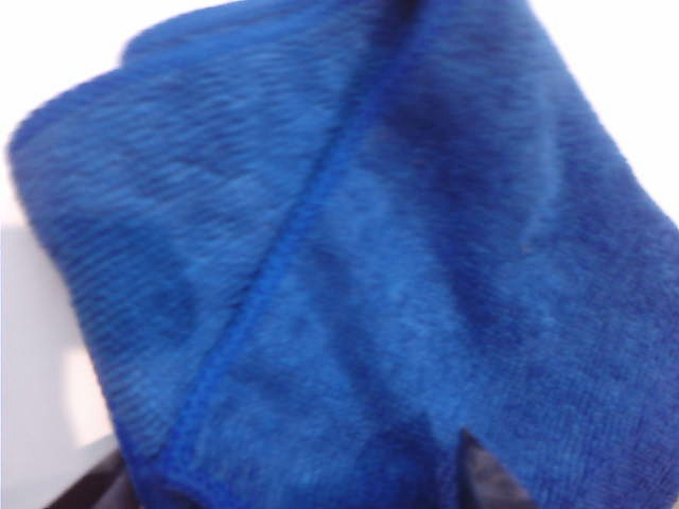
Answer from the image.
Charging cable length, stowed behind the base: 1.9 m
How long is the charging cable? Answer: 1.9 m
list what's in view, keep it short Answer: Blue cloth, dark blurry gripper tips, pale background
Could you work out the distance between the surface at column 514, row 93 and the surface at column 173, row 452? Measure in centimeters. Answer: 11 centimetres
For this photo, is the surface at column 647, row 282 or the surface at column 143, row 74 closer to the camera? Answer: the surface at column 143, row 74
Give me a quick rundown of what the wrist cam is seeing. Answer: A blue, fuzzy cloth with stitched edges fills most of the frame, lying over a white or very bright background. Dark, blurry tips poke in along the bottom edge, probably the gripper's fingers. The whole image is a bit soft and the background is overexposed.
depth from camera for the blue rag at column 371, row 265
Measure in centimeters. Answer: 12 centimetres
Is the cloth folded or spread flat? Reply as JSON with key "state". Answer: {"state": "folded"}
